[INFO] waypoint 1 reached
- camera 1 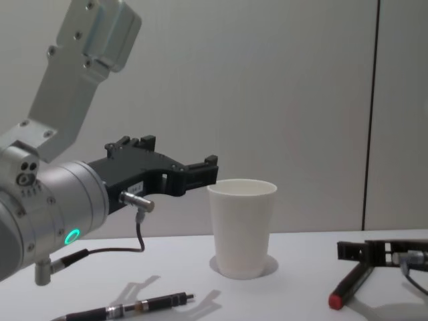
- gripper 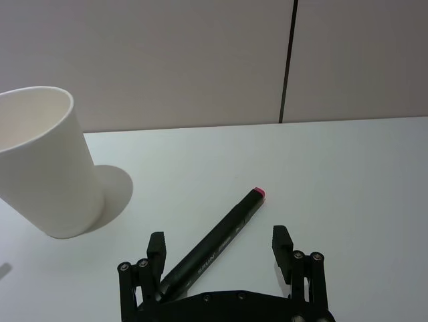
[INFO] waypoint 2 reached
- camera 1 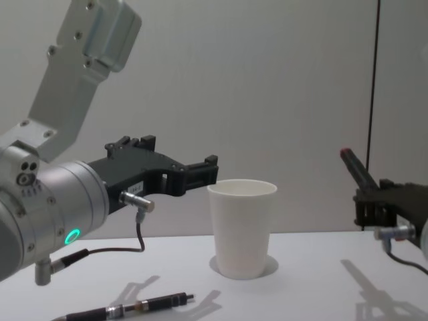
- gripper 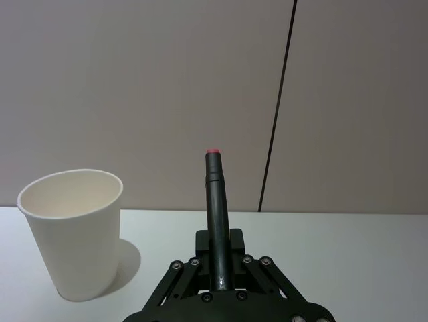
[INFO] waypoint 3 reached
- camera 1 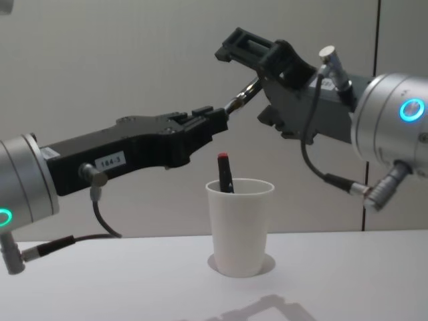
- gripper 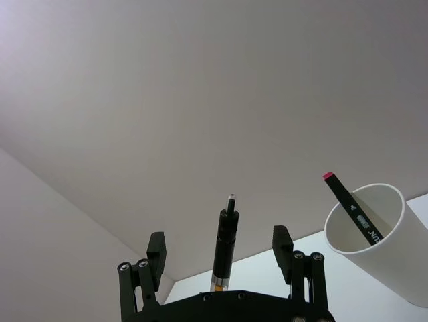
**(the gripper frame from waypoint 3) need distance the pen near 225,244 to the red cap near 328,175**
0.194 m

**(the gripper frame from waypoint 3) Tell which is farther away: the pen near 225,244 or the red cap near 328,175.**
The red cap

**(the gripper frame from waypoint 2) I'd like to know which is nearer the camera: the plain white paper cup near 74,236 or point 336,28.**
The plain white paper cup near 74,236

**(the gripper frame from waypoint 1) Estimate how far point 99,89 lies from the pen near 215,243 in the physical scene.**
0.235 m

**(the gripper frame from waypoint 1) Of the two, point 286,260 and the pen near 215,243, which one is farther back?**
The pen near 215,243

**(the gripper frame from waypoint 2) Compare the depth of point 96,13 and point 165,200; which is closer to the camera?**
Point 96,13

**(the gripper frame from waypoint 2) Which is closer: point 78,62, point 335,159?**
Point 78,62

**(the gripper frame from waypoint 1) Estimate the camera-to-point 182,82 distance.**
0.316 m

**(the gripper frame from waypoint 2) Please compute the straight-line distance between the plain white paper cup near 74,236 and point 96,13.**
0.249 m

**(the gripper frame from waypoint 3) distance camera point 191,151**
0.484 m

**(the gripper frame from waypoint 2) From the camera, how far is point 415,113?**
0.380 m

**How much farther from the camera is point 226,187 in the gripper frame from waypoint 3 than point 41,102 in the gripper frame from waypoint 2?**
0.170 m

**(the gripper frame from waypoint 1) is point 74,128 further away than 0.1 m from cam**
Yes

